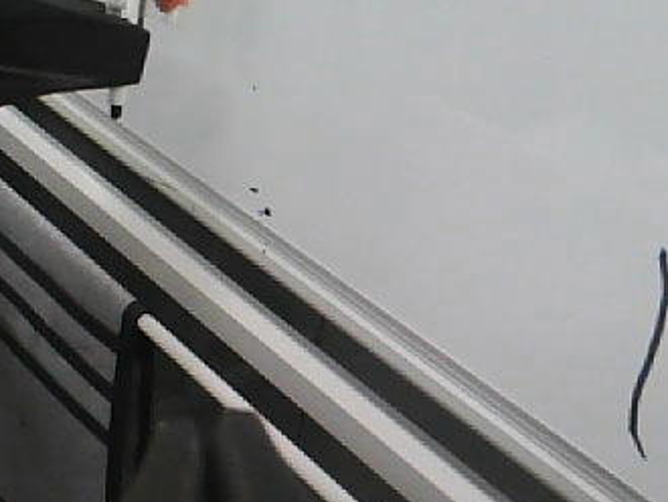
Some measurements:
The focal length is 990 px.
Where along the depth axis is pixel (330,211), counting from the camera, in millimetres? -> about 412 mm
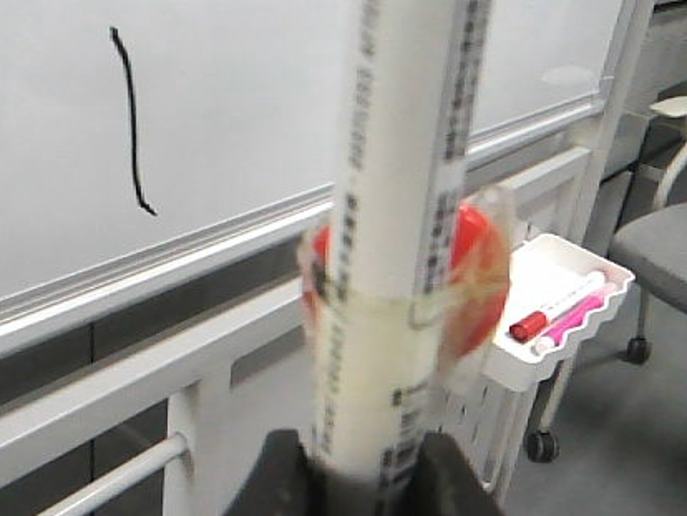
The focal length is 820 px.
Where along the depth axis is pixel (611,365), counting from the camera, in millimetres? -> about 1933 mm
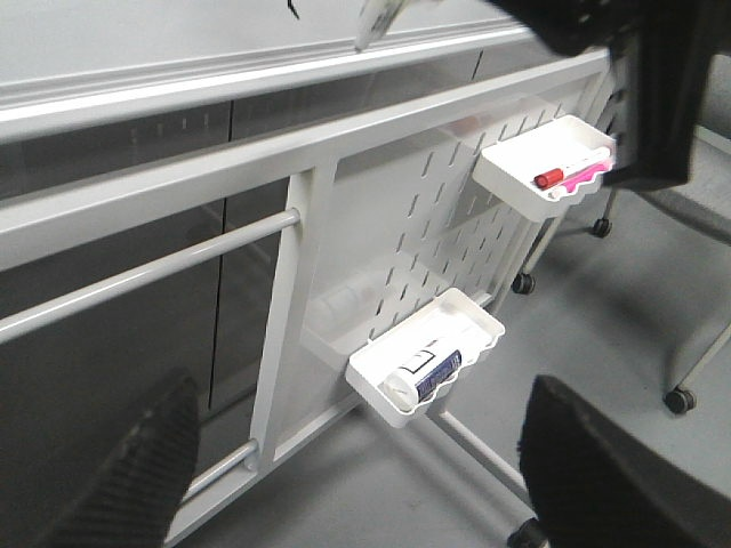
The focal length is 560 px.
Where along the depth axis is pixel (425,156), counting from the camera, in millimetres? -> about 463 mm
